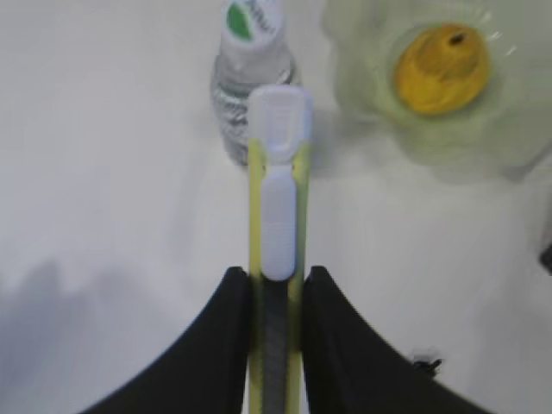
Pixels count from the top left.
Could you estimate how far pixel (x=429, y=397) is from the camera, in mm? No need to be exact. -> ~63 millimeters
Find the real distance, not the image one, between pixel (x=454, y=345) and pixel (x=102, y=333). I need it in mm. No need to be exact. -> ~281 millimeters
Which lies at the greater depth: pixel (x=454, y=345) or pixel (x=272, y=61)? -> Pixel (x=454, y=345)
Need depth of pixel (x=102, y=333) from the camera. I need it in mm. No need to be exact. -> ~343 millimeters
